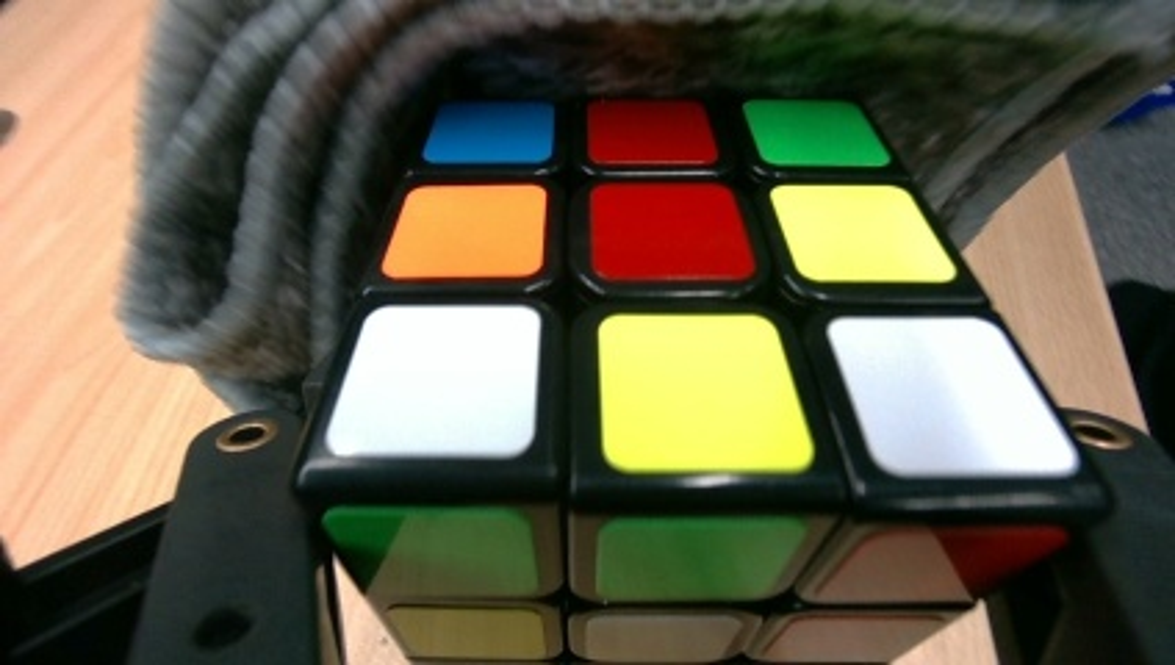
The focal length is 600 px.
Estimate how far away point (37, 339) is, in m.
0.24
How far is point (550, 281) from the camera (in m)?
0.07
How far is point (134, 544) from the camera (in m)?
0.07
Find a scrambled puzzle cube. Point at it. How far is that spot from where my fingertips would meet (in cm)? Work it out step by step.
Where the fingertips would meet: pixel (638, 372), depth ≈ 11.4 cm
Scrambled puzzle cube: pixel (680, 320), depth ≈ 6.7 cm
Ahead = object depth - fingertip depth = 6.7 - 11.4 = -4.7 cm
Right of the fingertips ≈ 0.1 cm
Down from the fingertips ≈ -0.9 cm
Straight-line distance = √(ahead² + right² + down²) = √((-4.7)² + 0.1² + (-0.9)²) = 4.8 cm
